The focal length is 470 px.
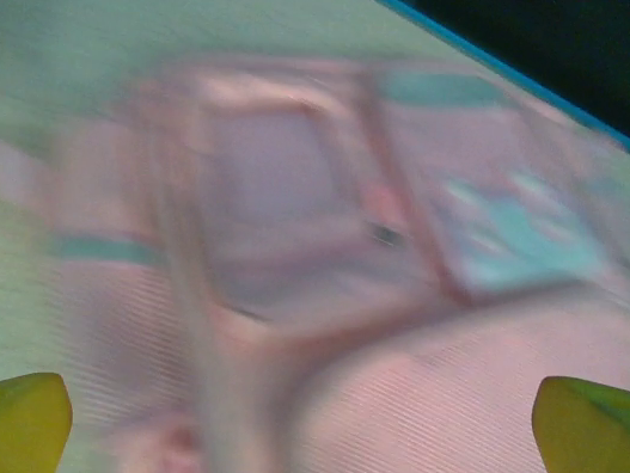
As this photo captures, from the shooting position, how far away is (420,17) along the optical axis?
18.60 inches

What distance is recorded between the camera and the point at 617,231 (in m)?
0.455

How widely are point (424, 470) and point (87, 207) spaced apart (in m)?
0.230

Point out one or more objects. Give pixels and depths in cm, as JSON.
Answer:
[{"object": "pink backpack", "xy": [389, 423], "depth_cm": 21.1}]

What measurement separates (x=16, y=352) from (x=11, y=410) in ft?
0.621

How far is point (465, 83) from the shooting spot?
348 millimetres

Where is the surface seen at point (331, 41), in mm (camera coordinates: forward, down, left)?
(402, -170, -14)

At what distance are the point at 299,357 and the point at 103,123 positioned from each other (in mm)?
197

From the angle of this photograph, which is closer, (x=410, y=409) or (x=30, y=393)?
(x=30, y=393)

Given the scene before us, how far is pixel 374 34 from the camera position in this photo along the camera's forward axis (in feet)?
1.400

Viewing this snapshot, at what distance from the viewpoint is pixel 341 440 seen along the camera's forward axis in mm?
201

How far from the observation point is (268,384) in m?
0.223

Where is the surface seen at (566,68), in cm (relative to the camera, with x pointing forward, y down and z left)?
(49.5, -17.7, -26.3)

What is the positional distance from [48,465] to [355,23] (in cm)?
42.2

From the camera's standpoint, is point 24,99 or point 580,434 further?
point 24,99

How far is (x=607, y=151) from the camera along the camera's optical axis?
0.498m

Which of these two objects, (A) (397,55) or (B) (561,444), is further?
(A) (397,55)

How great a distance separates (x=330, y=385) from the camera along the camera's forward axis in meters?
0.209
